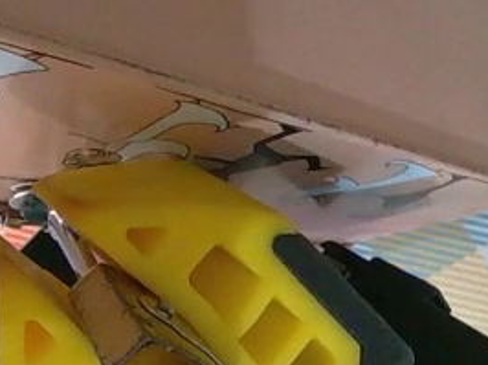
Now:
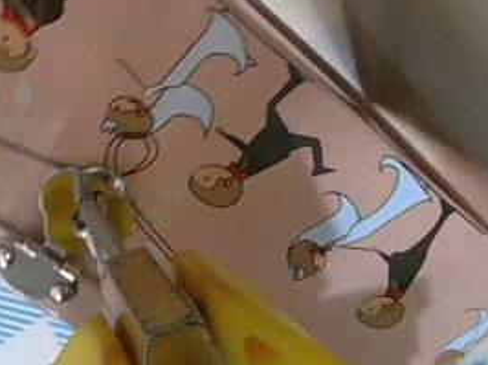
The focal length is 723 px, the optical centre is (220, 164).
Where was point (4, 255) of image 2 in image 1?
moved
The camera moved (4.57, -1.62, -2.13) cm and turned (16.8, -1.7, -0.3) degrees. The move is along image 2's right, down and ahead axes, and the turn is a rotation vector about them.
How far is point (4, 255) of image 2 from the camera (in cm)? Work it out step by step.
Match in image 1: it moved, so can't triangulate
Depth ≈ 16.1 cm
